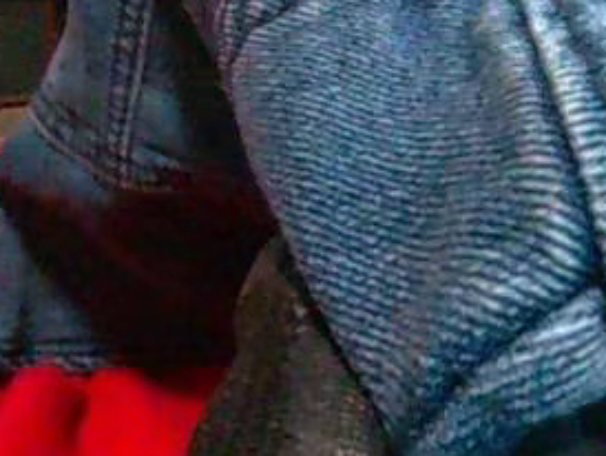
The depth of the surface at 573,249 is 6.0cm.
The estimated depth of the surface at 102,423 from the camera is 30.0cm.
The range from the camera to the surface at 377,330 is 6.4cm.
In this image, the depth of the surface at 576,229 is roughly 6.0cm.
